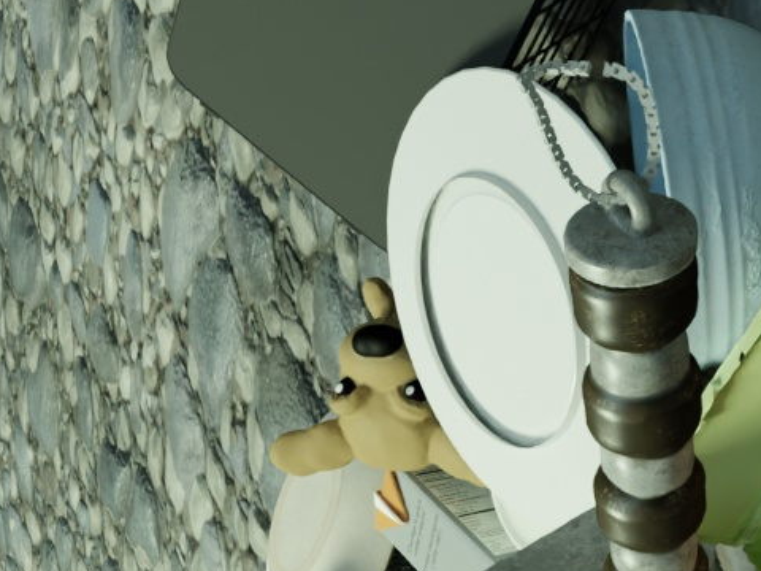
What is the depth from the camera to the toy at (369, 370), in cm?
80.6
